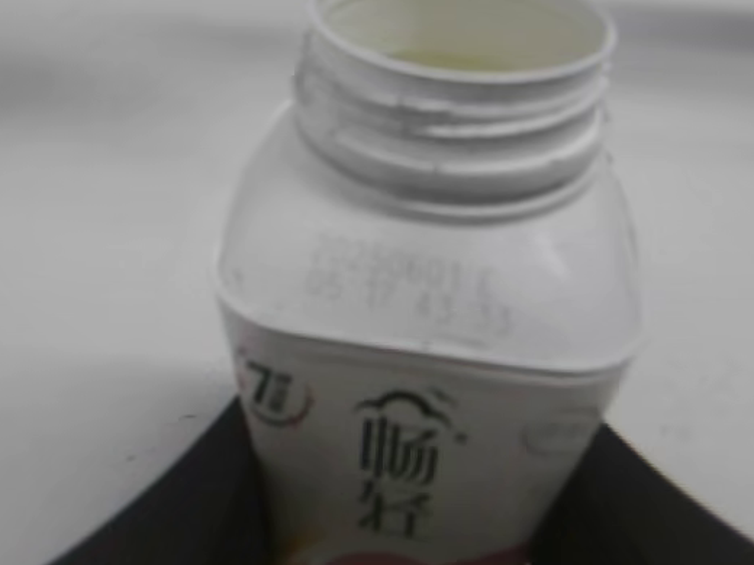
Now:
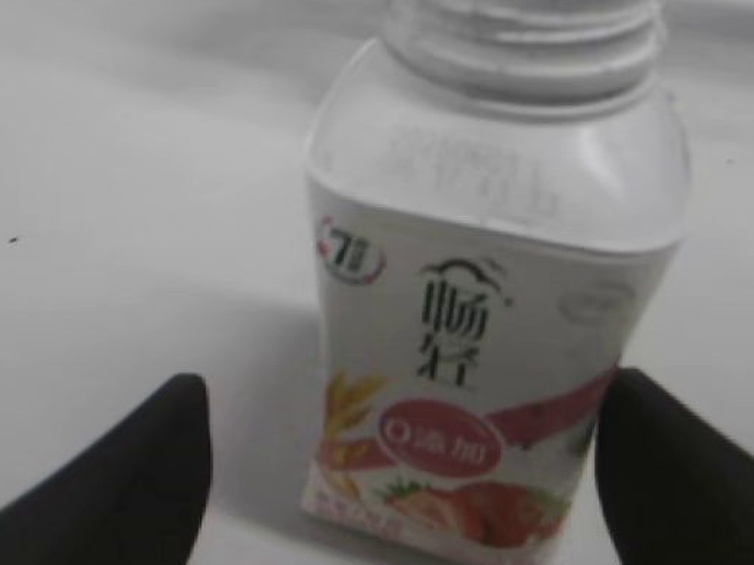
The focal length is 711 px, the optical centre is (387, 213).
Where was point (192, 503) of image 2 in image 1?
on the gripper
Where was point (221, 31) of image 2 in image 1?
[63, 88]
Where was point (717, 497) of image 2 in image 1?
on the gripper
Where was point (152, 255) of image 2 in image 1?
out of view
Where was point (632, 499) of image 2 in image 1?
on the gripper
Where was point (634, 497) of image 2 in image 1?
on the gripper
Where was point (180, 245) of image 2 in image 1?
out of view
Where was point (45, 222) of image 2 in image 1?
out of view
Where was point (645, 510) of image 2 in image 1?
on the gripper
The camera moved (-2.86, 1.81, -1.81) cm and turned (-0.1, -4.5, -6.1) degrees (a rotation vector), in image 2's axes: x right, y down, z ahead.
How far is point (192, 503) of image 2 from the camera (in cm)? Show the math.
In image 1: it moves with the camera, so can't triangulate
Depth by eye ≈ 11.0 cm
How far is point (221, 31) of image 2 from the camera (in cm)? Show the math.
In image 1: (63, 88)
Lens distortion: small
Corrected for the turn = (63, 88) rotated by (0.1, 4.5, 6.1) degrees = (143, 61)
Disparity in x = 143 - 221 = -78 px
Pixels from centre = 143 - 387 = -244 px
Depth = (focal length · move right - pixels from centre · move ahead) / disparity = (711 · (-2.86) - (-244) · (-1.81)) / (-78) = (-2033.46 - 441.64) / (-78) = -2475.1 / (-78) = 31.7 cm
